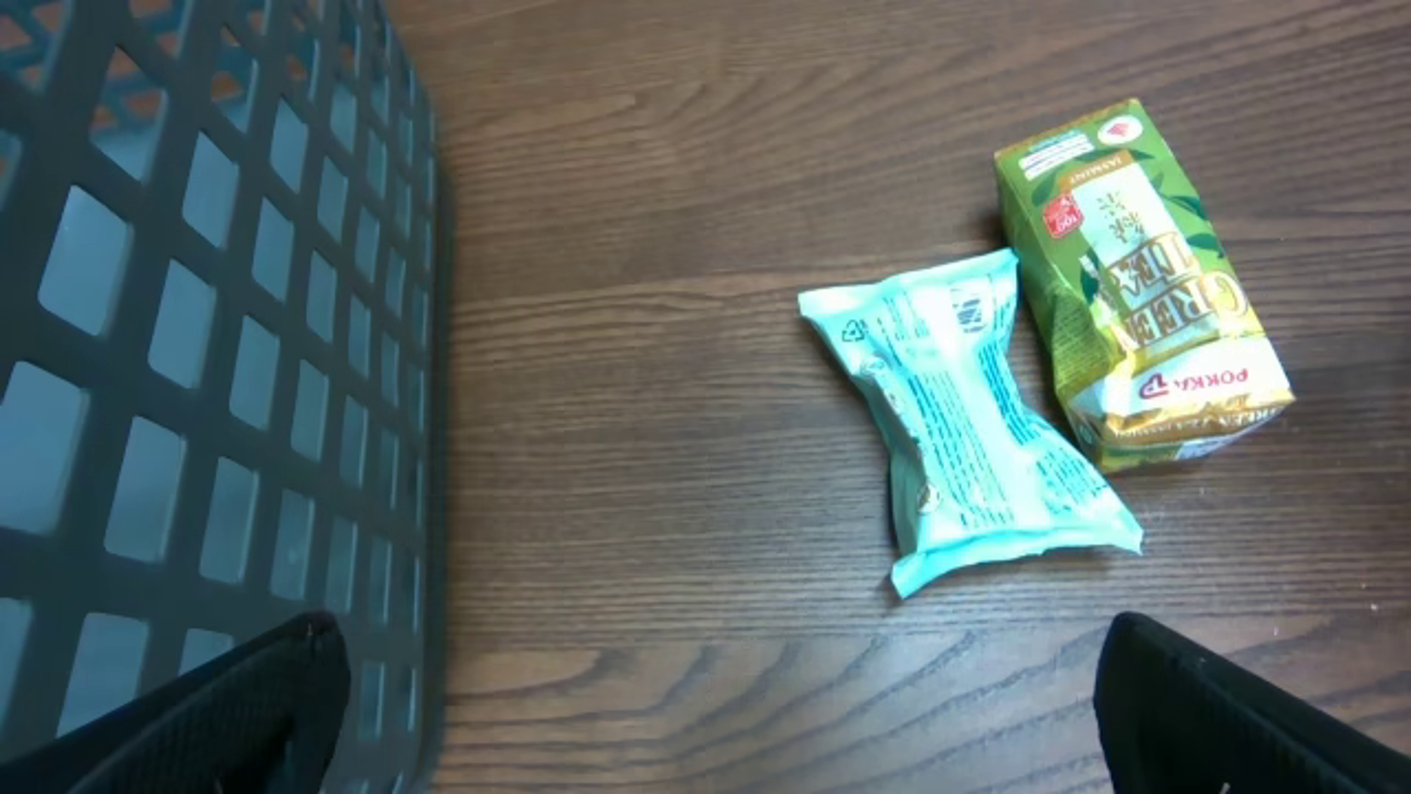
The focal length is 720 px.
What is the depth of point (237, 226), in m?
0.170
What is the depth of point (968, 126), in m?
0.345
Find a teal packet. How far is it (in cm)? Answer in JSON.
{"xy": [1002, 497], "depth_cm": 23.7}
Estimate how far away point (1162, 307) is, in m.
0.235
